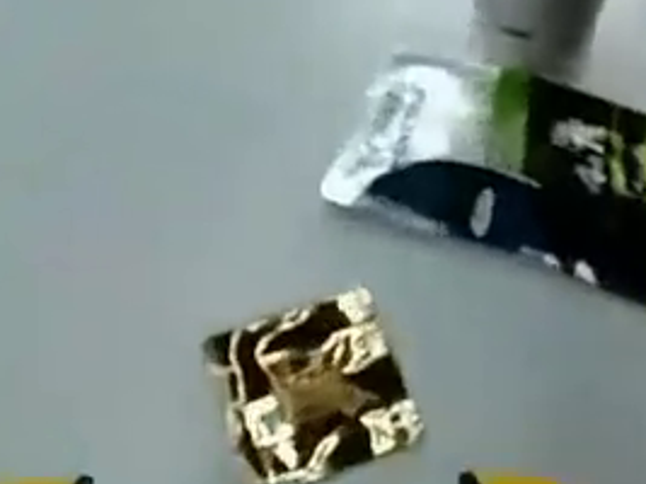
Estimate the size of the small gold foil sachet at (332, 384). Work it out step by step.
True size ~ 6.1 cm
Endpoints: (227, 422), (396, 362)
Size in the image = sqrt((396 - 227)**2 + (422 - 362)**2) = 179 px
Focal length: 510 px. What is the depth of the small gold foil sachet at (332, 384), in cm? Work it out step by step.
Distance from the camera = focal length * true size / size in the image = 510 * 6.1 / 179 = 17.4 cm
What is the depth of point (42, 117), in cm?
26.7
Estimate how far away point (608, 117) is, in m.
0.214
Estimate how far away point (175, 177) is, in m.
0.228
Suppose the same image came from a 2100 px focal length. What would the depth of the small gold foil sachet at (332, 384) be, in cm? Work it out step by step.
Distance from the camera = focal length * true size / size in the image = 2100 * 6.1 / 179 = 71.6 cm
